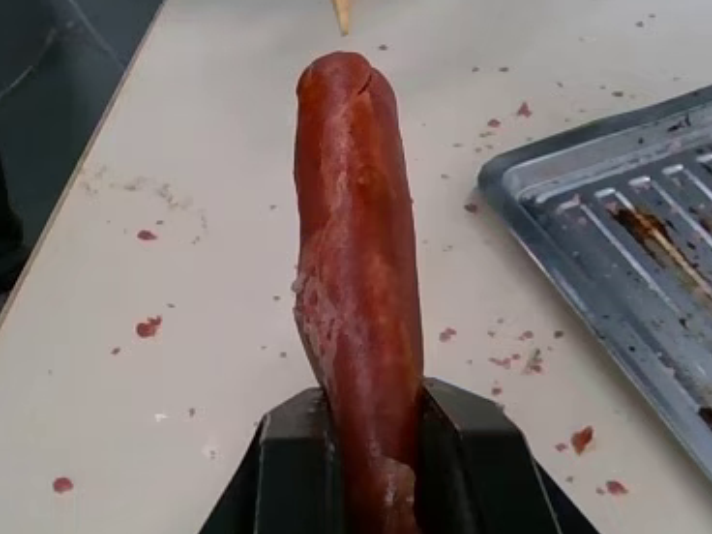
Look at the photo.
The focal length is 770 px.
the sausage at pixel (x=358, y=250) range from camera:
9 centimeters
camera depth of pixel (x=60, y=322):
21 centimeters
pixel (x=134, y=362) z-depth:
20 centimeters
